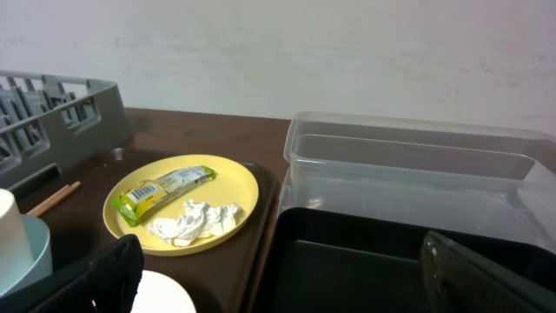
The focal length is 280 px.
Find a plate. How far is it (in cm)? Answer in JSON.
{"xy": [234, 188], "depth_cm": 39.2}
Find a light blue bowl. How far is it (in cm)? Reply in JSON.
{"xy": [39, 270], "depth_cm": 23.8}
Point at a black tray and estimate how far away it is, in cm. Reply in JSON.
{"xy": [342, 268], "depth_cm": 29.1}
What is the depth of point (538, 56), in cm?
50.1
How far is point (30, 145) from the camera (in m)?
0.36
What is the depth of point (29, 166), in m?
0.35
